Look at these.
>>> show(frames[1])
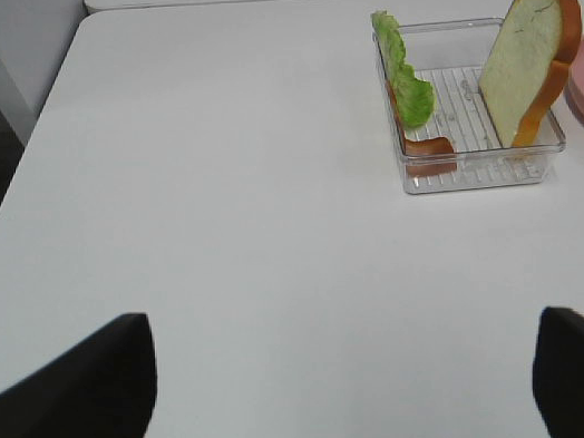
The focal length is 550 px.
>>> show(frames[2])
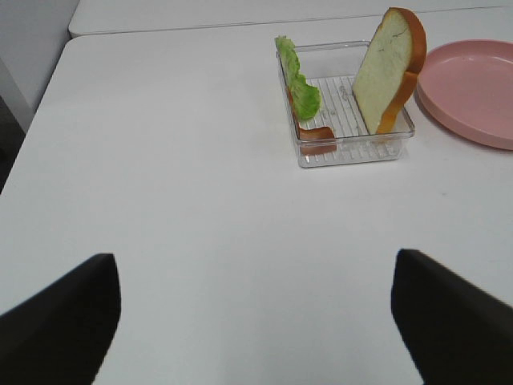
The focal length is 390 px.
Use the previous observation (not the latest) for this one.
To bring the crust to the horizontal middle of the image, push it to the left.
